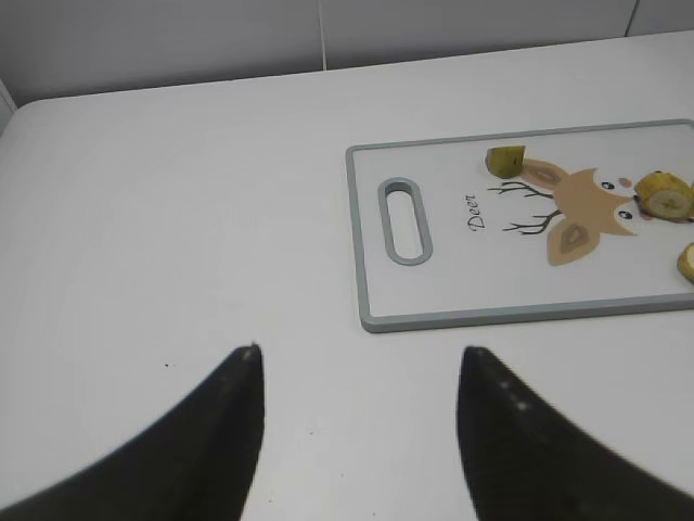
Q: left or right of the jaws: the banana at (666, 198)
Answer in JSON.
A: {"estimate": "right"}
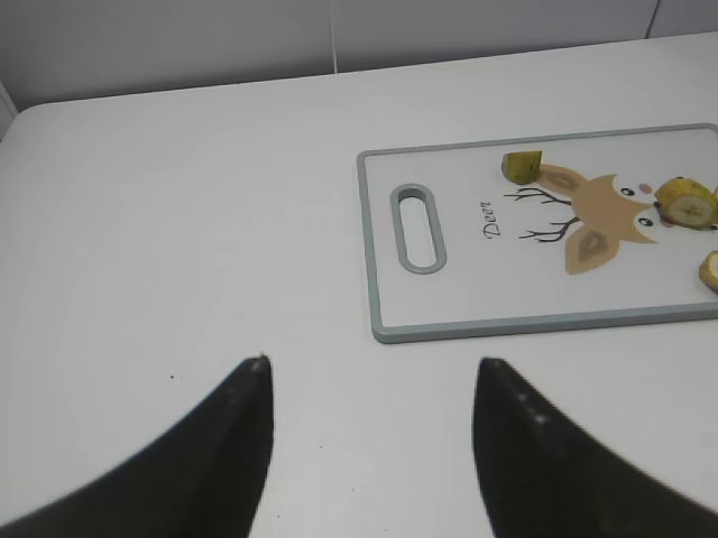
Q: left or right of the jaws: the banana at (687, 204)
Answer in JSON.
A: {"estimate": "right"}
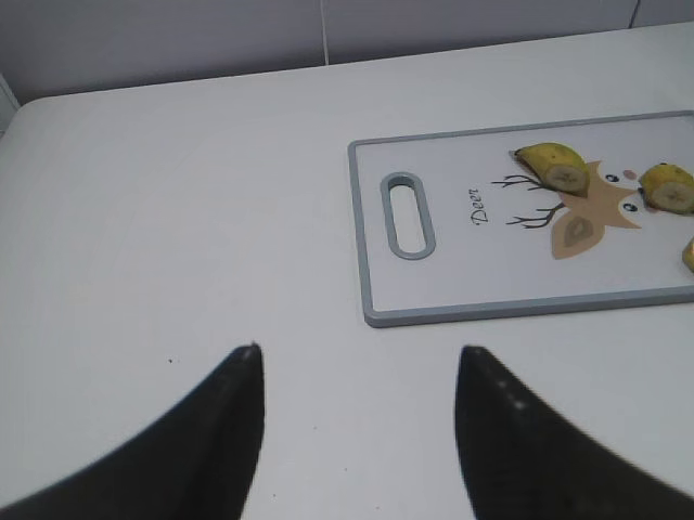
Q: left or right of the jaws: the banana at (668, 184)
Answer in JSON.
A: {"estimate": "right"}
